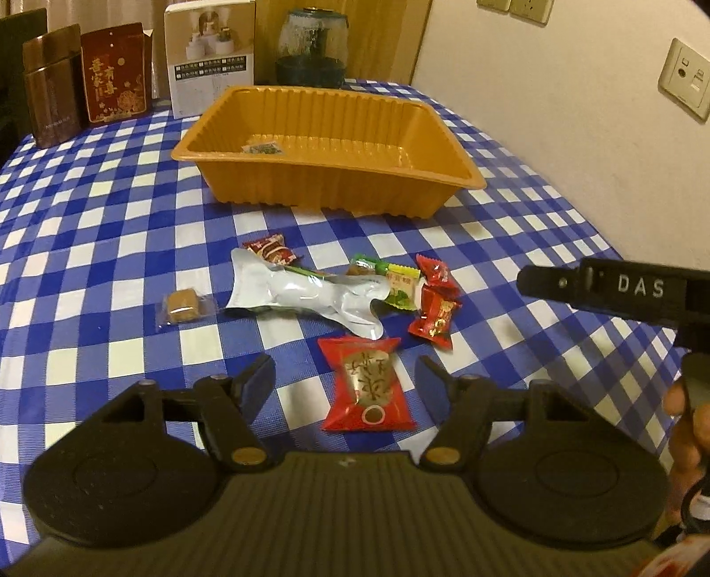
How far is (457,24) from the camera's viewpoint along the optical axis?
19.81 inches

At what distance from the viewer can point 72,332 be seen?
0.180 metres

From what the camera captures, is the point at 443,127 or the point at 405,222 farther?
the point at 443,127

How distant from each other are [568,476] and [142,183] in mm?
404

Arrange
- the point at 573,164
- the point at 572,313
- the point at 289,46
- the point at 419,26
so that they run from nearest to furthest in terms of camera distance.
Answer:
1. the point at 572,313
2. the point at 573,164
3. the point at 289,46
4. the point at 419,26

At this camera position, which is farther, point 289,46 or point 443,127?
point 289,46

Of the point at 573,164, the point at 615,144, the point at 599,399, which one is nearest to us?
the point at 599,399

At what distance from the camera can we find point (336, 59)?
0.480 metres

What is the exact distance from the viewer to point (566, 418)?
2.83 inches

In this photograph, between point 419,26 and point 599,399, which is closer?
point 599,399

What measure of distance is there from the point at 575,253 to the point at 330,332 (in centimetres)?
32.7

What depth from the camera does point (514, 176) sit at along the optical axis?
0.445m

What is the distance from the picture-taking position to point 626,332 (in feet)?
0.860

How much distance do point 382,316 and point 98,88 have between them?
21.35 inches

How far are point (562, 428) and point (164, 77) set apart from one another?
2.281 ft

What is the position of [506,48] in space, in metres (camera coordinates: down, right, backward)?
(-0.416, 0.287, -0.433)

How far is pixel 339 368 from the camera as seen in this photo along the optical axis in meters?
0.188

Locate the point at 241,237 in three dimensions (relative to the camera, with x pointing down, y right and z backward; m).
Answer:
(-0.037, -0.090, -0.273)

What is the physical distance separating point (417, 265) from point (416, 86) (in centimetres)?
62.1

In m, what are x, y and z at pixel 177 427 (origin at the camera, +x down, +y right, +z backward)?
(0.084, -0.097, -0.157)

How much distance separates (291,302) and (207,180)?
0.147 meters

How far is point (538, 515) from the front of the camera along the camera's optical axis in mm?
38

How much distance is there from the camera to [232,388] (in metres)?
0.094
